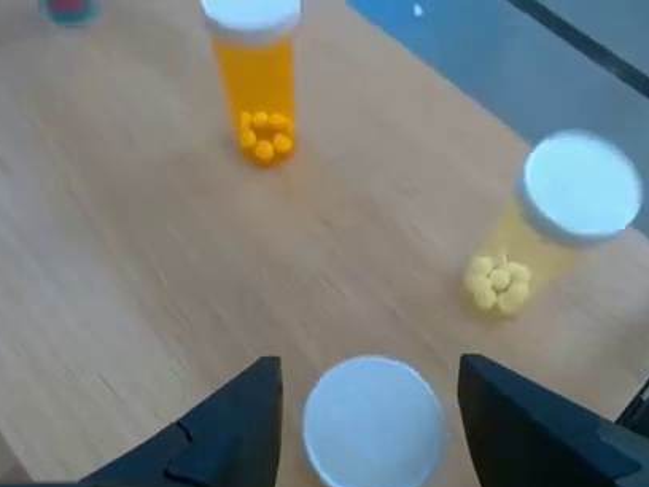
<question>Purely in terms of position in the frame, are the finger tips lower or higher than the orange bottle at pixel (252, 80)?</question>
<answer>The finger tips are lower in the frame.</answer>
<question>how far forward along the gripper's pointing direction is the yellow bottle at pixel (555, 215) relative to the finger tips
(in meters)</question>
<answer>0.014 m or so.</answer>
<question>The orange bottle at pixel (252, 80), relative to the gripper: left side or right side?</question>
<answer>From what I can see, left.</answer>
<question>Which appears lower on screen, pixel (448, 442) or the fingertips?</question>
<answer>Pixel (448, 442) is lower in the picture.</answer>
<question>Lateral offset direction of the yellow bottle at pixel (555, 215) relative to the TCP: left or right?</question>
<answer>Right, no doubt.</answer>
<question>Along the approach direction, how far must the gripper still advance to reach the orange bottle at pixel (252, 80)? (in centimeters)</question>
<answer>Something like 6.6 cm.</answer>
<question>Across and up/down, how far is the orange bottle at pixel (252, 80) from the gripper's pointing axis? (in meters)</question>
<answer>You'd move 0.033 m to the left and 0.060 m up.</answer>
